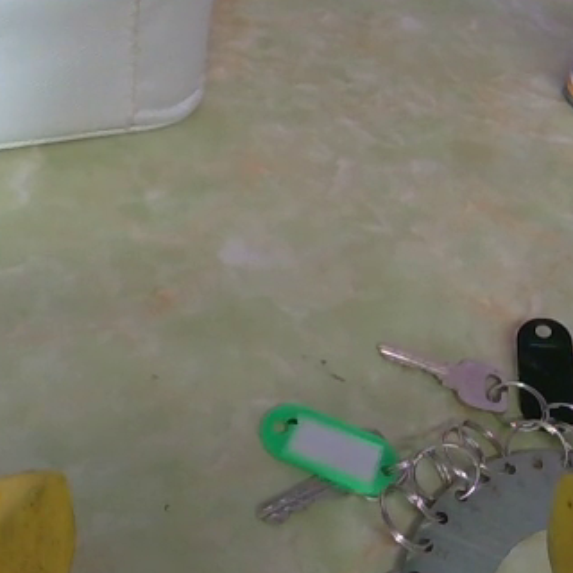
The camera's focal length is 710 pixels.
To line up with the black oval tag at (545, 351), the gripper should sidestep right.
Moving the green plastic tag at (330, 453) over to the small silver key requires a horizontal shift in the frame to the right.
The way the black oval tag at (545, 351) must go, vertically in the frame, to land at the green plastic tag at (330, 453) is down.
